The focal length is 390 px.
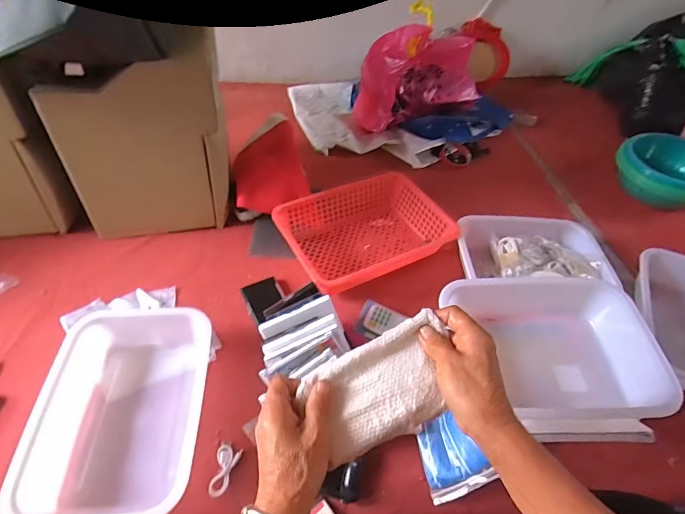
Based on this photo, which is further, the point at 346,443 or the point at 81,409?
the point at 81,409

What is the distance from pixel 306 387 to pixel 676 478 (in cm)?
67.6

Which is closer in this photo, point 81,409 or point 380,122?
point 81,409

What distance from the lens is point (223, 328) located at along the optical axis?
0.69m

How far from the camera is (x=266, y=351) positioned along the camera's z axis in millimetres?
603

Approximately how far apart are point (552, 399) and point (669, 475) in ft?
0.90

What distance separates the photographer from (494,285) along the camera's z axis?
0.64 metres

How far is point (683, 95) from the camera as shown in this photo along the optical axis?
3.500 feet

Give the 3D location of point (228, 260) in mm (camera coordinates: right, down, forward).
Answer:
(-232, 7, 796)

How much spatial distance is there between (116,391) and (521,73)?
5.482ft

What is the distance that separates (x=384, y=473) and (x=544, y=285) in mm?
404

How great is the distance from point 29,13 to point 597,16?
1552mm

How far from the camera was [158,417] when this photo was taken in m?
0.60

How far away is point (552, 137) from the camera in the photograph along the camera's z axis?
1.57m

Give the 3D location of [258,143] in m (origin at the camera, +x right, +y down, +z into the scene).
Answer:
(-0.177, -0.238, 0.821)

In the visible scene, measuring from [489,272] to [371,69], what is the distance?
595 mm

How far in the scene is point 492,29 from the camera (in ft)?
4.09

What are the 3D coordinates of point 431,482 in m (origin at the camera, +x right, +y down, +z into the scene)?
(0.128, 0.325, 0.563)

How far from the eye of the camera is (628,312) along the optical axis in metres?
0.58

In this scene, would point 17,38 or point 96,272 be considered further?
point 96,272

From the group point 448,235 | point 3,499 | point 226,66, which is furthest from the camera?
point 226,66

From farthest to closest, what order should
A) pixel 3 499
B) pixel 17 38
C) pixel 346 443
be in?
pixel 17 38 → pixel 3 499 → pixel 346 443

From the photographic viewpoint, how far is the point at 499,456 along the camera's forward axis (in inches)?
12.26
